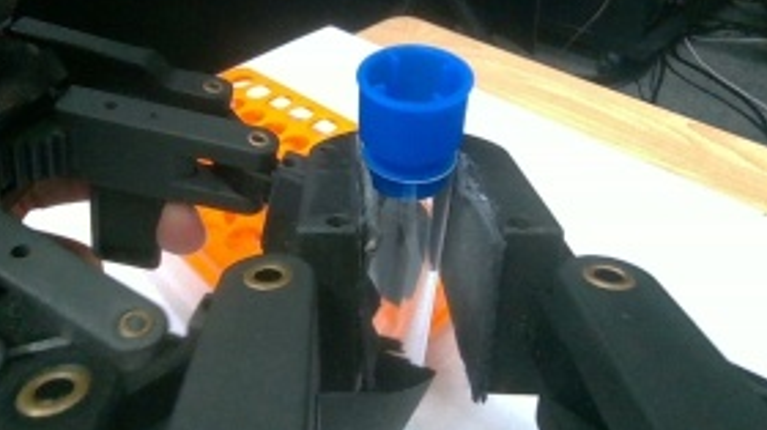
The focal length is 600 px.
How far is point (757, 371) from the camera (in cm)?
26.1
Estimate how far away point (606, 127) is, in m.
0.448
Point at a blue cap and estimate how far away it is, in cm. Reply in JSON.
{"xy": [415, 78], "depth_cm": 7.4}
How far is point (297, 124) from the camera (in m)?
0.371
